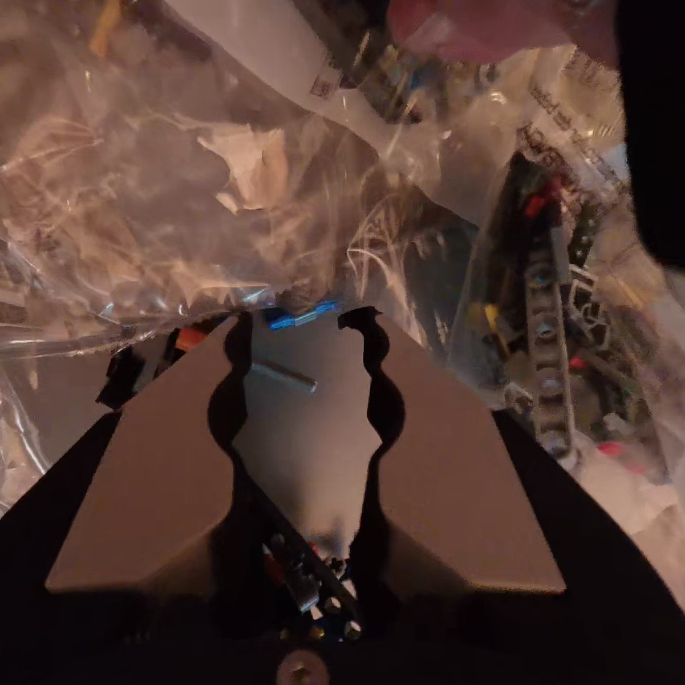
1. the depth at pixel (389, 129) (m)? Answer in JSON.
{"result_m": 0.149}
2. What distance is pixel (465, 590) from the camera at (m)? Answer in JSON.
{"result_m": 0.063}
3. Does the camera see pixel (214, 242) from a shorter distance than pixel (539, 530)? Answer in JSON.
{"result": false}
4. Determine the distance from pixel (389, 129) to pixel (556, 561). I need it in m. Answer in JSON.
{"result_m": 0.129}
5. Could you check if pixel (556, 561) is closer to the camera than 0.1 meters? Answer in JSON.
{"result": true}
6. Camera-to-pixel (3, 102) range (m)? Answer in JSON.
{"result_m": 0.119}
7. Range to pixel (449, 395) (m)? Answer in JSON.
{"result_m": 0.100}
8. Not the pixel distance, the real one: how far is pixel (539, 530) from pixel (214, 242) (m)? Answer in JSON.
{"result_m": 0.118}
